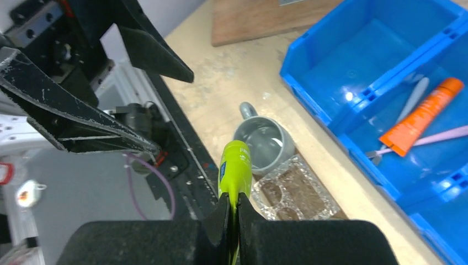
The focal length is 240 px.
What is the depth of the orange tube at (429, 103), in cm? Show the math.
True size: about 14.9 cm
Edges: (390, 148), (451, 78)
Size in pixels = sqrt((451 - 390)^2 + (148 - 78)^2) = 93 px
Depth = focal length * true size / size in pixels = 240 * 14.9 / 93 = 38.5 cm
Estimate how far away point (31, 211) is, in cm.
68.8
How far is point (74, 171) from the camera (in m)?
0.67
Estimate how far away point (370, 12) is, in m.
0.45
